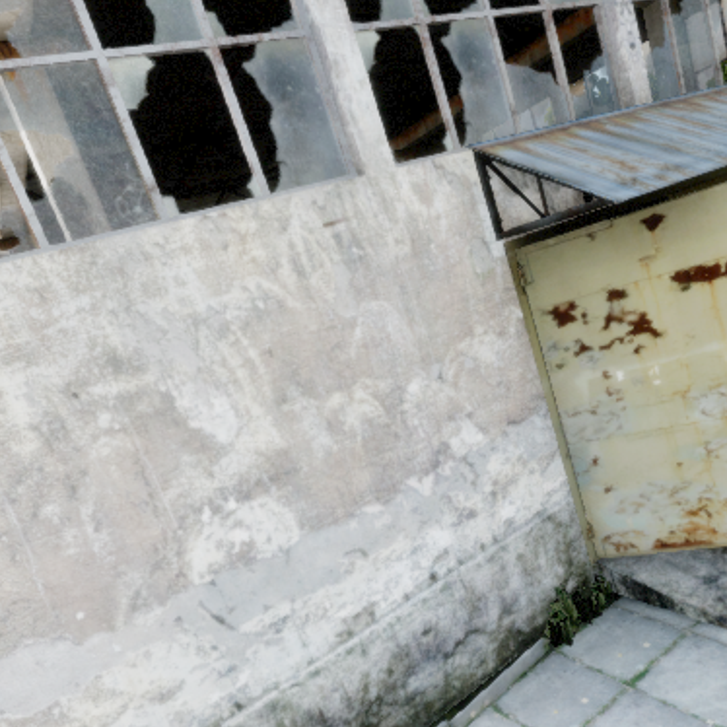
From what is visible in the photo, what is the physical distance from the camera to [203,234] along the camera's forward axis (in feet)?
17.4

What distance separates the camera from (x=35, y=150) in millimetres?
7758

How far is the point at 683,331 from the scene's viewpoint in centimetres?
634

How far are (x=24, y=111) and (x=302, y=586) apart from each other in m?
6.26

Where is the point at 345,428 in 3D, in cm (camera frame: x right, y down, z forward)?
(-16, 64, 581)

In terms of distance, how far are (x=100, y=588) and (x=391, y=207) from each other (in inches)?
166

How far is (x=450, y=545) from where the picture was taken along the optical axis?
6301mm

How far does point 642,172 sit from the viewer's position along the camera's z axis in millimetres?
5903

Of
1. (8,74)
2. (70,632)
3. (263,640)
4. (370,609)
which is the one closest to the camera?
(70,632)

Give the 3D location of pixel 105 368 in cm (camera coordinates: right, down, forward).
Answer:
(-194, 7, 489)

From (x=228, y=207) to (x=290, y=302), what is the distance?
3.09 ft

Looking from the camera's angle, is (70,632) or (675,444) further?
(675,444)

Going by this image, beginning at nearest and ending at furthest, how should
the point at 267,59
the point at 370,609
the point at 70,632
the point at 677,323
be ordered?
the point at 70,632 → the point at 370,609 → the point at 677,323 → the point at 267,59

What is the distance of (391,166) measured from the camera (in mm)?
6200

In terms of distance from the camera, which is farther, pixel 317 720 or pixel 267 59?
pixel 267 59

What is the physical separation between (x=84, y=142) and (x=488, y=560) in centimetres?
1580

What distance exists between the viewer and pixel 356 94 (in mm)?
6061

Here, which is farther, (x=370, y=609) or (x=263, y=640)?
(x=370, y=609)

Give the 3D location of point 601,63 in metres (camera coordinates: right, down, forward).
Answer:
(6.75, -8.30, 18.16)

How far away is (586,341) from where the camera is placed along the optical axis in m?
6.76

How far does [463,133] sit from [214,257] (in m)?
20.3

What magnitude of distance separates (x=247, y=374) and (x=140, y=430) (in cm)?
98

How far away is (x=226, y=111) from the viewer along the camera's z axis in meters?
18.9
